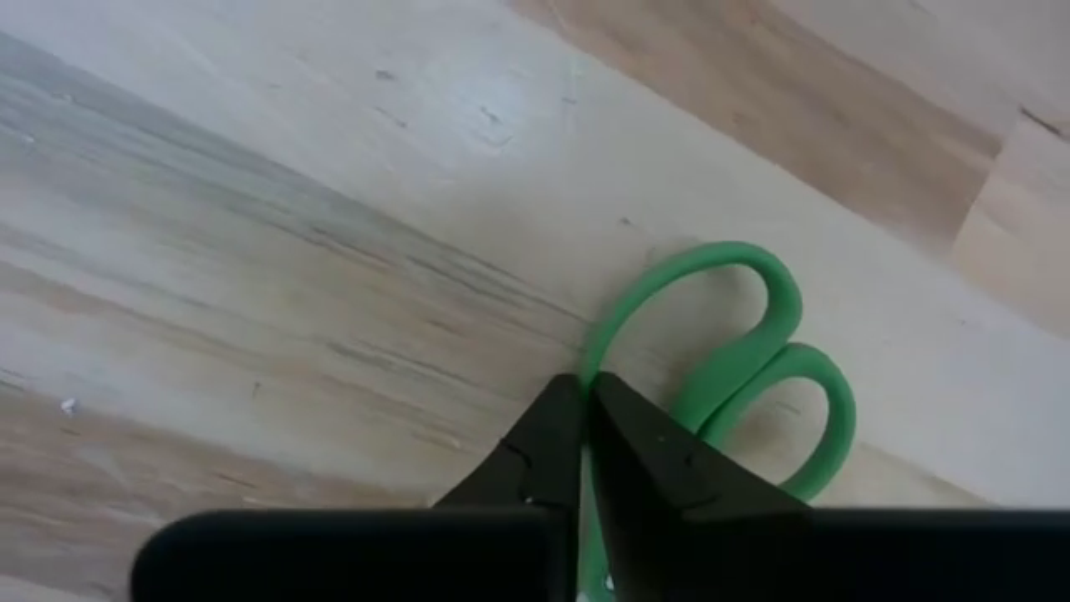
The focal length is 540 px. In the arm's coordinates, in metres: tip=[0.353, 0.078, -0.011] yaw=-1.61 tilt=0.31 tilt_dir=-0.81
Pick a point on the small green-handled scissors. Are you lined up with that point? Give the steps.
Small green-handled scissors: at (734, 377)
Where the gripper would land: (586, 398)
Offset right in the picture ≈ 0.029 m
Offset up in the picture ≈ 0.005 m
Picture right, in the arm's axes = (cos(yaw), sin(yaw)) = (cos(-1.61), sin(-1.61)) = (-0.039, -0.999)
Picture up, in the arm's axes = (-sin(yaw), cos(yaw)) = (0.999, -0.039)
Move = offset right × picture right + offset up × picture up = 0.029 × (-0.039, -0.999) + 0.005 × (0.999, -0.039) = (0.004, -0.029) m
Target = tip + move = (0.353, 0.078) + (0.004, -0.029) = (0.357, 0.049) m
Distance to move = √(0.004² + (-0.029)²) = 0.029 m
Lined up (within 0.02 m)? 0.029 ≥ 0.02, so no
